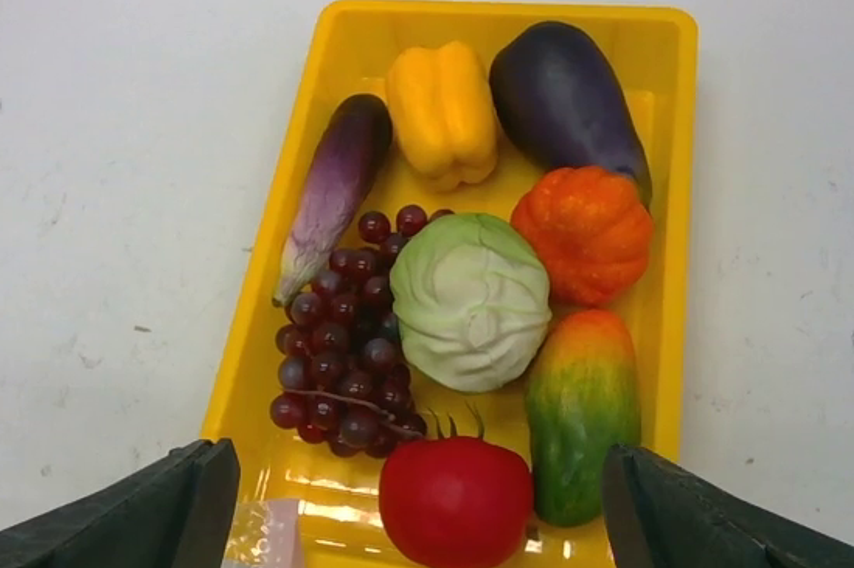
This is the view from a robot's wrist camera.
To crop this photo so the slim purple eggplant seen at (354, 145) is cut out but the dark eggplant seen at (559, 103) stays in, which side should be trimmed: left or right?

left

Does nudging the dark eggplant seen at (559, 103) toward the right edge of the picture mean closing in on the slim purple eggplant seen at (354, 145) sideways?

no

